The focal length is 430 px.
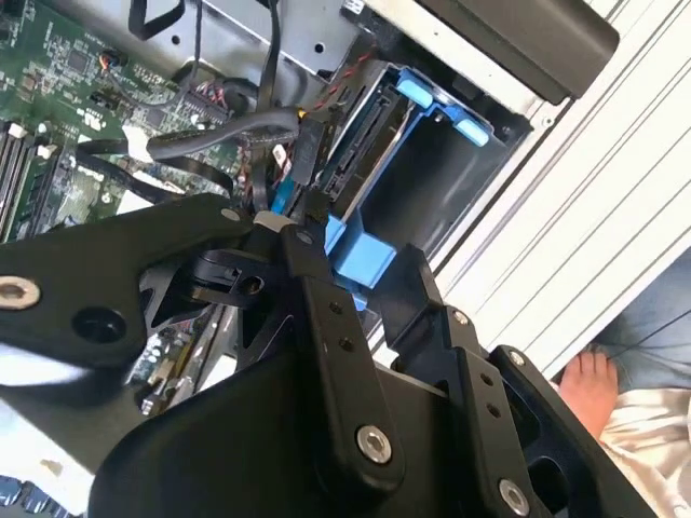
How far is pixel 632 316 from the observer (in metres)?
0.682

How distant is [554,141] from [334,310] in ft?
1.110

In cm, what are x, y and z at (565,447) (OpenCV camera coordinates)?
(4.8, 4.1, 9.2)

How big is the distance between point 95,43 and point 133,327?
1.007 ft

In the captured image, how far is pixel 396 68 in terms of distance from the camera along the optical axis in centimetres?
18.4

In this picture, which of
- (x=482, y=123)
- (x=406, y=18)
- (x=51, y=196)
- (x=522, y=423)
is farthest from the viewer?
(x=51, y=196)

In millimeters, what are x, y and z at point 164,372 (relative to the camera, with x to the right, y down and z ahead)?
(-168, 107, 395)

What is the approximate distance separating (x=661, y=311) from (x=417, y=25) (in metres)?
0.683

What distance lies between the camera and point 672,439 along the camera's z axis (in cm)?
64.9

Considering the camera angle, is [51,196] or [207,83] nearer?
[207,83]

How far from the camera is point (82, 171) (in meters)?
0.325

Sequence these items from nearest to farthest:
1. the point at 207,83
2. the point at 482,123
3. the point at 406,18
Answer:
1. the point at 406,18
2. the point at 482,123
3. the point at 207,83

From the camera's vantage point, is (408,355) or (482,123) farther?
(482,123)

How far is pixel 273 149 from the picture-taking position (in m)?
0.284

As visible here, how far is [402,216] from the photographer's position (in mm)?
275

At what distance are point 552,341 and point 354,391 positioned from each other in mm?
447

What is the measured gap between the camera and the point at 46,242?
7.1 centimetres

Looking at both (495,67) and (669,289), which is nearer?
(495,67)

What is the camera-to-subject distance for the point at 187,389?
10.74 inches

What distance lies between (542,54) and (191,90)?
9.19 inches

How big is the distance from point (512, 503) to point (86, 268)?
7.8 centimetres

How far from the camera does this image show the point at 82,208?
338 mm

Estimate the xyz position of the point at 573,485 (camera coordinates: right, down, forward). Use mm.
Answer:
(47, 47, 87)
